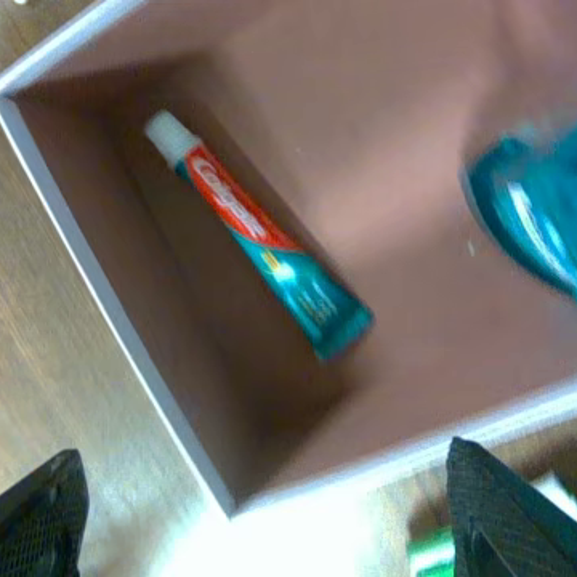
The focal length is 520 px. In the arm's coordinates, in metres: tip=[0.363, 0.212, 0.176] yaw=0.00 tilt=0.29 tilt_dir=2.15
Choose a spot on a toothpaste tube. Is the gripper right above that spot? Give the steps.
Toothpaste tube: pixel (332, 314)
Spot straight below the gripper: (304, 293)
Offset right in the image ≈ 0.015 m
Offset up in the image ≈ -0.011 m
Image right, in the arm's axes = (cos(yaw), sin(yaw)) = (cos(0.00), sin(0.00)) = (1.000, 0.000)
Image up, in the arm's axes = (-sin(yaw), cos(yaw)) = (0.000, 1.000)
Move = offset right × image right + offset up × image up = 0.015 × (1.000, 0.000) + (-0.011) × (0.000, 1.000) = (0.015, -0.011) m
New position = tip + move = (0.363, 0.212) + (0.015, -0.011) = (0.378, 0.201) m
Distance to move = √(0.015² + (-0.011)²) = 0.019 m
Lined up (within 0.02 m)? 0.019 < 0.02, so yes
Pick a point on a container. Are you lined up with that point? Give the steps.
Container: pixel (342, 95)
Spot straight below the gripper: (304, 293)
Offset right in the image ≈ 0.016 m
Offset up in the image ≈ 0.097 m
Image right, in the arm's axes = (cos(yaw), sin(yaw)) = (cos(0.00), sin(0.00)) = (1.000, 0.000)
Image up, in the arm's axes = (-sin(yaw), cos(yaw)) = (0.000, 1.000)
Move = offset right × image right + offset up × image up = 0.016 × (1.000, 0.000) + 0.097 × (0.000, 1.000) = (0.016, 0.097) m
New position = tip + move = (0.363, 0.212) + (0.016, 0.097) = (0.379, 0.309) m
Distance to move = √(0.016² + 0.097²) = 0.098 m
Lined up (within 0.02 m)? 0.098 ≥ 0.02, so no
